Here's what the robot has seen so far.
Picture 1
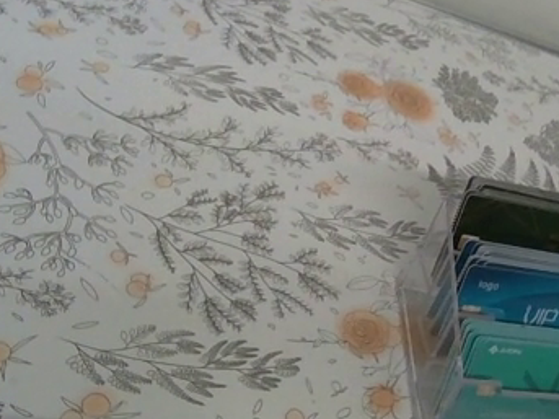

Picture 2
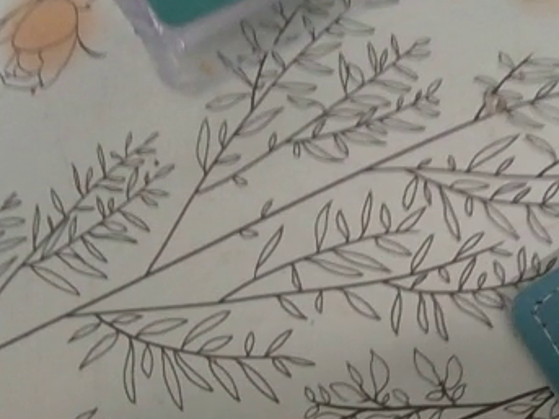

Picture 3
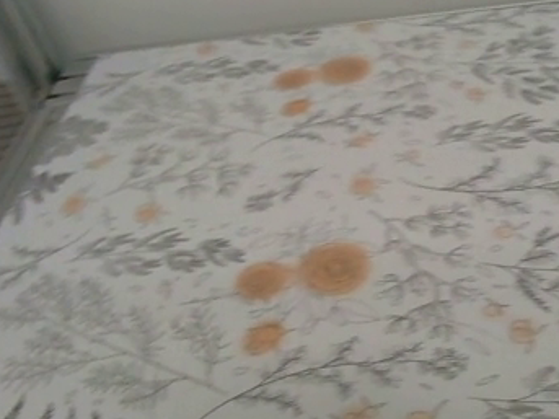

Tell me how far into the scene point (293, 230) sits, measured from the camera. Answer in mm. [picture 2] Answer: 110 mm.
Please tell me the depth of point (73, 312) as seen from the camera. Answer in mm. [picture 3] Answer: 377 mm.
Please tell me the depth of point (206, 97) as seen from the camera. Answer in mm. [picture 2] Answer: 118 mm.
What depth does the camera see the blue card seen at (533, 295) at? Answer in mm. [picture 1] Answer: 323 mm.
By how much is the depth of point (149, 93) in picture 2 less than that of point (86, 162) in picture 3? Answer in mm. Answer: 363 mm.
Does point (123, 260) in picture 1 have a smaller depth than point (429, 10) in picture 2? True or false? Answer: False.
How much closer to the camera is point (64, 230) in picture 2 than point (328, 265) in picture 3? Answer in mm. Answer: 240 mm.
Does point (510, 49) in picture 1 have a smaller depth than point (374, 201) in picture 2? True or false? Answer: False.
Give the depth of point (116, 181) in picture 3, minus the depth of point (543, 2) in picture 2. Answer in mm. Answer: 351 mm.
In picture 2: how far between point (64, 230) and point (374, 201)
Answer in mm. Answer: 55 mm.
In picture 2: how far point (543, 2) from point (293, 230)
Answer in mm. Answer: 59 mm.
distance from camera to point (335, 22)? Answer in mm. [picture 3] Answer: 583 mm.
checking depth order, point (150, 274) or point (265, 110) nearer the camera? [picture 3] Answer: Point (150, 274).
